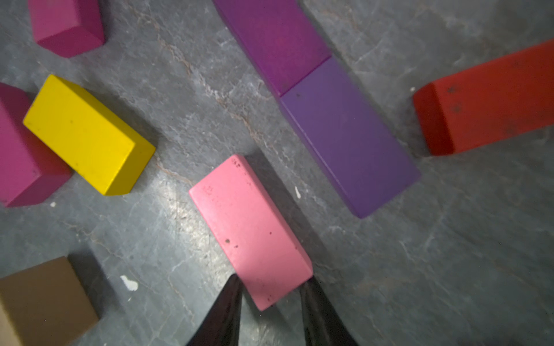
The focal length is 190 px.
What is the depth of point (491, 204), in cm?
8.8
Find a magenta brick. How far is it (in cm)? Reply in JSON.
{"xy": [66, 22], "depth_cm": 9.9}
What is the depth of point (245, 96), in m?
0.102
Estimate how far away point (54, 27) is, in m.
0.100
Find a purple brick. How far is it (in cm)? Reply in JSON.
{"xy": [366, 165], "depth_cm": 8.0}
